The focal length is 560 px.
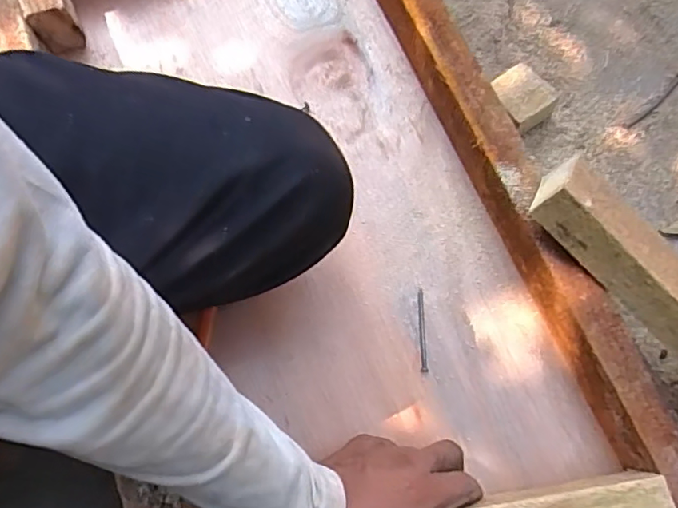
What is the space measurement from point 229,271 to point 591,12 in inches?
22.14

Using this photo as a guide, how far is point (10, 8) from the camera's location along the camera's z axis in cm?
52.5

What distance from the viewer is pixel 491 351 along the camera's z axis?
1.608 ft

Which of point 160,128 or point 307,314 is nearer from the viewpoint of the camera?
point 160,128

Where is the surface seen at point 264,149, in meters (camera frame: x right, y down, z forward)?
(-0.044, -0.061, 0.326)

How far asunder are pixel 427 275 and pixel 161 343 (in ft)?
0.943

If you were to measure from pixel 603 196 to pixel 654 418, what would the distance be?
0.173 metres

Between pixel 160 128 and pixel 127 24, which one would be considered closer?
pixel 160 128

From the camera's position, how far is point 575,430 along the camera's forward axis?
0.475 m

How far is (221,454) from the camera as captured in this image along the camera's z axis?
0.314 meters

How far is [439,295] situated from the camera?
50.5 centimetres

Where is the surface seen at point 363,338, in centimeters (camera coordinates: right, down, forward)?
(2.2, 7.5, 49.6)

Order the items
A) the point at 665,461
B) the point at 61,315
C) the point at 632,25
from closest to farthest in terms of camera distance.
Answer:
the point at 61,315, the point at 665,461, the point at 632,25

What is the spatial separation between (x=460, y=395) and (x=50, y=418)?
1.081 ft

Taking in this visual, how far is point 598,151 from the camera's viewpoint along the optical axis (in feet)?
1.983

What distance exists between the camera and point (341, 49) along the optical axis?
1.877 ft

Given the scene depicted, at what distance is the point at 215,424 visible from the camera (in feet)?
1.012

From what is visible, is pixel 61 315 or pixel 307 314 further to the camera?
pixel 307 314

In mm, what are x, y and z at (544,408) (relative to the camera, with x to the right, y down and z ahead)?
(176, 133, 479)

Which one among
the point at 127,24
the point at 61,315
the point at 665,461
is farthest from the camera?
the point at 127,24

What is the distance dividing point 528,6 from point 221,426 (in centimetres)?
58.9

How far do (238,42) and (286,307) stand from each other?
283 millimetres

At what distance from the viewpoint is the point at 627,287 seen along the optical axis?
43.9cm
